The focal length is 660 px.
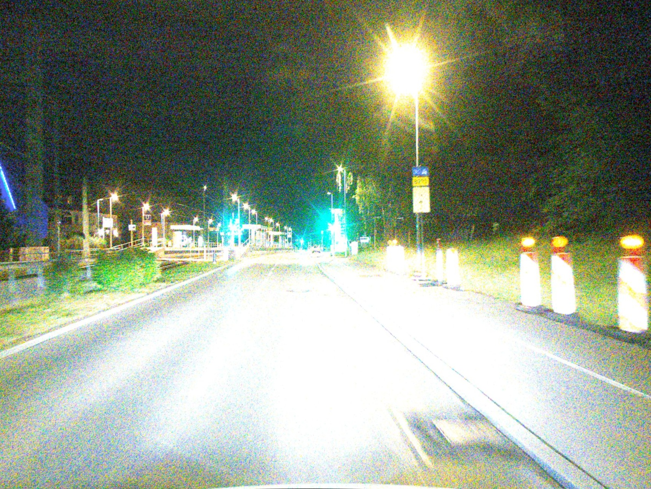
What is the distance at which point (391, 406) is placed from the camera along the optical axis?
21.2 ft

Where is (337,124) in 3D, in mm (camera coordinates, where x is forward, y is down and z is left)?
(44216, -7660, -772)

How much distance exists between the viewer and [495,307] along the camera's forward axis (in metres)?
14.7

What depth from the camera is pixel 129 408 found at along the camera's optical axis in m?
6.09

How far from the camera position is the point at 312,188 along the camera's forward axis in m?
77.2

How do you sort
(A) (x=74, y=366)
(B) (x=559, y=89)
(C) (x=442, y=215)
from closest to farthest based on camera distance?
(A) (x=74, y=366)
(B) (x=559, y=89)
(C) (x=442, y=215)

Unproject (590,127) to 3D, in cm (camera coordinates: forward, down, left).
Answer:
(2288, -382, -911)

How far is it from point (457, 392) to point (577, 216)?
16.4 m

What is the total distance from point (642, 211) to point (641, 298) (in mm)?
13579

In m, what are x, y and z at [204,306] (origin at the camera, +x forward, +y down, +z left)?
(15.94, 1.44, 2.95)

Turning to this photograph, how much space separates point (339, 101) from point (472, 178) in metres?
9.93

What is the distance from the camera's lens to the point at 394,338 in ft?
36.3

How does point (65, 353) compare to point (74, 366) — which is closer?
point (74, 366)

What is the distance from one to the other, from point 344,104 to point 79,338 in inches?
1250

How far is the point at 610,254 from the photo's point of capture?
17.8 m

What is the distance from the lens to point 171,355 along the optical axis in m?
9.05

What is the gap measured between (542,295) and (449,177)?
3221 cm

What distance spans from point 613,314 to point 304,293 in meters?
11.1

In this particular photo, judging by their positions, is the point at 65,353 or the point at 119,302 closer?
the point at 65,353

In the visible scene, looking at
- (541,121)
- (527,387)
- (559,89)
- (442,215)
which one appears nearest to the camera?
(527,387)

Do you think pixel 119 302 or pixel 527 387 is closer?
pixel 527 387

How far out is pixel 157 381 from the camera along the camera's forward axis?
7.41 meters

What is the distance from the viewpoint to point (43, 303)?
14.4 meters
